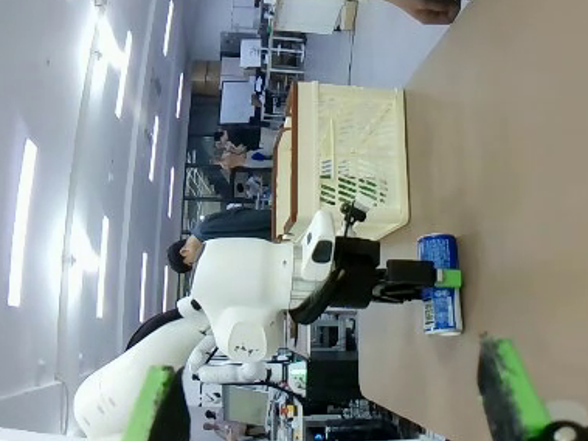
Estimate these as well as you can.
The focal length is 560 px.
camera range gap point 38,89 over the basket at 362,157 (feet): 7
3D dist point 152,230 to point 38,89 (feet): 6
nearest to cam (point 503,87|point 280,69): point 503,87
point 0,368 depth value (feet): 9
